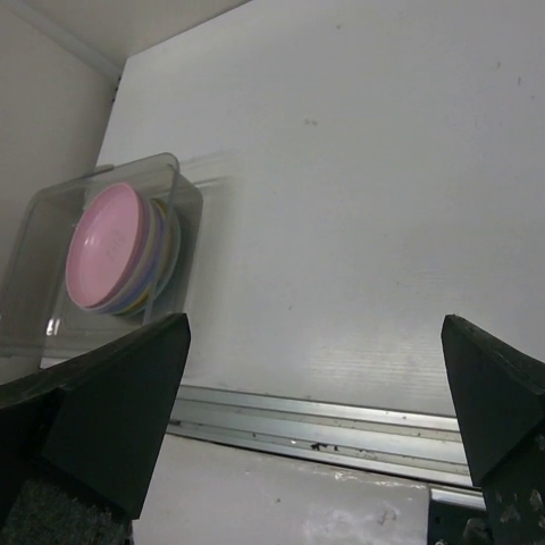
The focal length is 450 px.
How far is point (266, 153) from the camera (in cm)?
67.8
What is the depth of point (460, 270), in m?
0.473
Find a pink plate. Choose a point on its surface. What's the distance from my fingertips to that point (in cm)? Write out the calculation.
Where the fingertips would meet: pixel (312, 326), depth ~ 14.9 cm
Pink plate: pixel (107, 237), depth ~ 71.5 cm
Forward = object depth - fingertip depth = 71.5 - 14.9 = 56.6 cm
Right of the fingertips ~ -35.4 cm
Down from the fingertips ~ -7.0 cm
Distance = sqrt(forward**2 + right**2 + down**2) = sqrt(56.6**2 + (-35.4)**2 + (-7.0)**2) = 67.1 cm
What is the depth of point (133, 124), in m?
0.905
